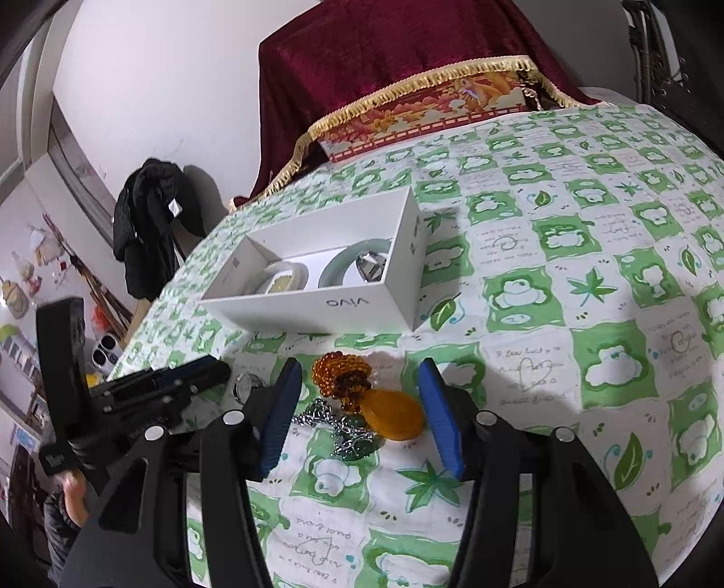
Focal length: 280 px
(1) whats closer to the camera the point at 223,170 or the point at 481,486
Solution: the point at 481,486
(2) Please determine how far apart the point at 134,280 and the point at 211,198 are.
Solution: around 47.4 cm
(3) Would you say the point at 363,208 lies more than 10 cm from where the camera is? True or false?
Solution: true
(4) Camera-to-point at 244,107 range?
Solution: around 67.1 cm
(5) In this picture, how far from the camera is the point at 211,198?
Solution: around 99.2 cm
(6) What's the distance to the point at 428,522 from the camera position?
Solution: around 8.6 cm
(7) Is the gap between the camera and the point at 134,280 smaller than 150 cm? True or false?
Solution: true
